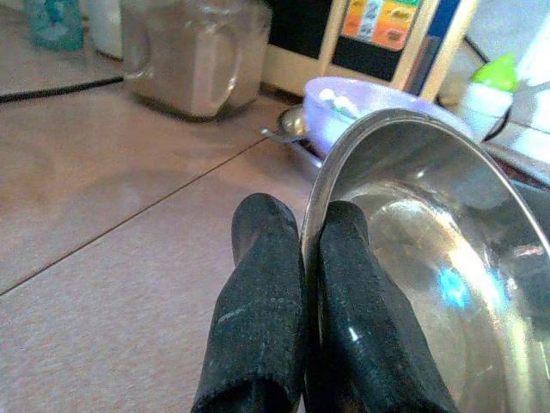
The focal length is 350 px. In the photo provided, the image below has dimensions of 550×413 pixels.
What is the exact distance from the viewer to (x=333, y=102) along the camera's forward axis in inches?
9.08

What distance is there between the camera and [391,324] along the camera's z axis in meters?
0.057

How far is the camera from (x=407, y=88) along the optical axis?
0.363 meters

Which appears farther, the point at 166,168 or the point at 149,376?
the point at 166,168

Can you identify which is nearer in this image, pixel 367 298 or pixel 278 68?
pixel 367 298

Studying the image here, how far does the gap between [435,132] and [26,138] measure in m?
0.280

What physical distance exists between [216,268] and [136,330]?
0.170 feet

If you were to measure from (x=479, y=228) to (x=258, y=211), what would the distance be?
0.454ft

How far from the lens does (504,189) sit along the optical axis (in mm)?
164

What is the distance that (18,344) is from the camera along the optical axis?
0.138m

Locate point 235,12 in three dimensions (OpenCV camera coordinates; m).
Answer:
(-0.036, -0.164, 0.291)

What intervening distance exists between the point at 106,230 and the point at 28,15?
372mm

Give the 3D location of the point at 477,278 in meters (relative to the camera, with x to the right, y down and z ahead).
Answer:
(0.101, 0.036, 0.174)

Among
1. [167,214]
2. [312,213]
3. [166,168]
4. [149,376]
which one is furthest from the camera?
[166,168]

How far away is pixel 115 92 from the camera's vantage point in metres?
0.357

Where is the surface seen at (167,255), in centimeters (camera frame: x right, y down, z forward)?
(-6.1, 2.7, 19.0)

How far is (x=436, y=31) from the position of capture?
330 millimetres

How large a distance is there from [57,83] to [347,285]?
0.395 meters

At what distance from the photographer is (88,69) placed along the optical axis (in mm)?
397

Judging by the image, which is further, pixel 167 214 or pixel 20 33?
pixel 20 33

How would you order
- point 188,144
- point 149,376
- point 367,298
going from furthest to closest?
point 188,144, point 149,376, point 367,298

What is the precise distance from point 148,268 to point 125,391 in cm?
6.3

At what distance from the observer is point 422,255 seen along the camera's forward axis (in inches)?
6.63
